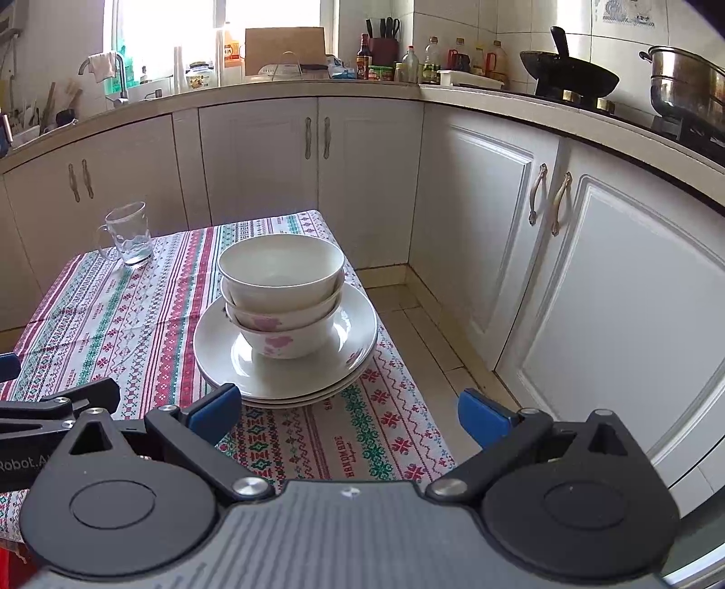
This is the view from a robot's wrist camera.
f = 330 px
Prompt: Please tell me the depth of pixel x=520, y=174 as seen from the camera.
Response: 66.3 cm

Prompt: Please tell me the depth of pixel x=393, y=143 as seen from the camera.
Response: 106.7 cm

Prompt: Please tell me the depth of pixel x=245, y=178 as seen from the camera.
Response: 101.2 cm

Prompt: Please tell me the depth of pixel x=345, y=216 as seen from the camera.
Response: 119.5 cm

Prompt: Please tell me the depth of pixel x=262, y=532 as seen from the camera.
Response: 4.1 cm

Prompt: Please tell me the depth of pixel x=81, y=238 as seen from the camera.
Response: 91.4 cm

